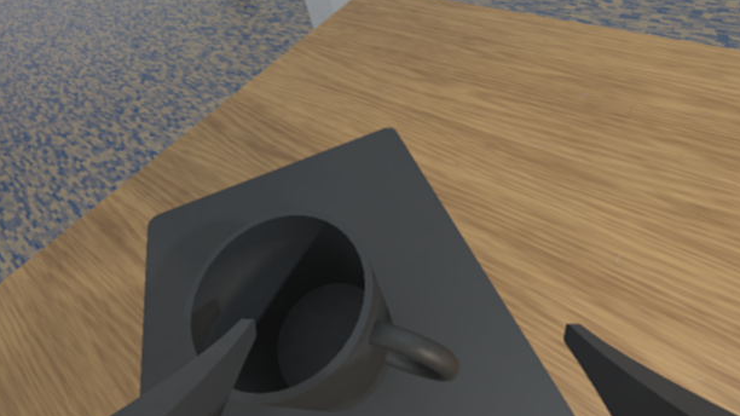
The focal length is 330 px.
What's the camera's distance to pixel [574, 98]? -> Roughly 29.0 centimeters.
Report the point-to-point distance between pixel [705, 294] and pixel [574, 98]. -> It comes to 18.0 centimeters.
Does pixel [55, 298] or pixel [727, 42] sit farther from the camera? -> Pixel [727, 42].
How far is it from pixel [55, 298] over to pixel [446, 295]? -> I get 30.0 centimeters.
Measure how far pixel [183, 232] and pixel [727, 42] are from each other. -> Best guess: 183.3 centimeters.
